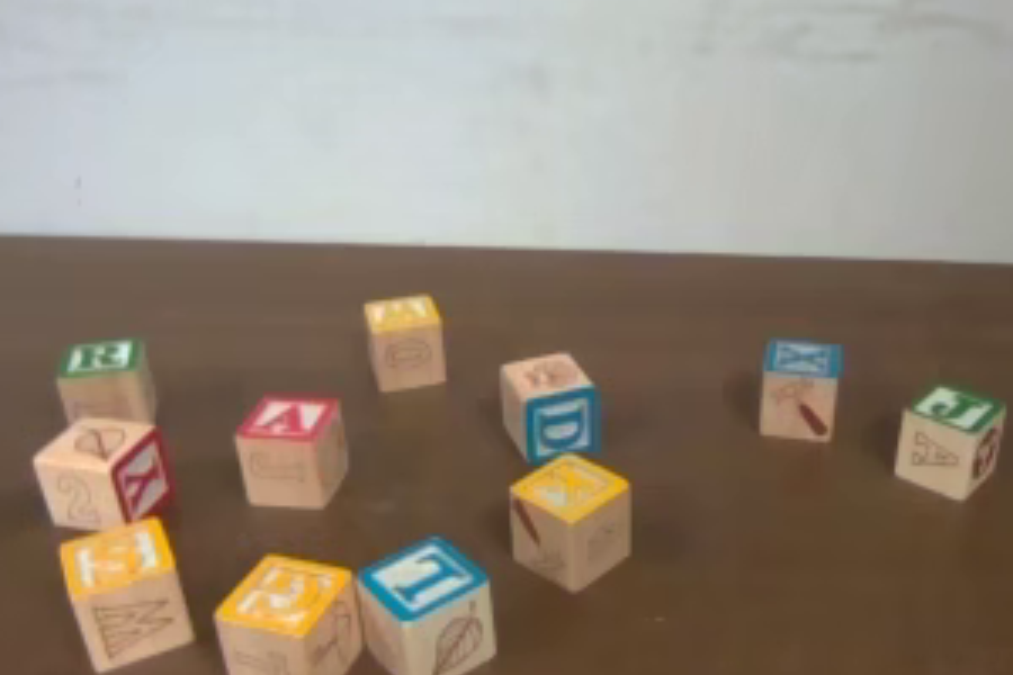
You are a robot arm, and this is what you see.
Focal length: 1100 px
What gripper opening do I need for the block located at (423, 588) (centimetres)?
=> 4.2 cm.
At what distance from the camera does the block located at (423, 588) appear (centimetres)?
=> 33.1 cm.
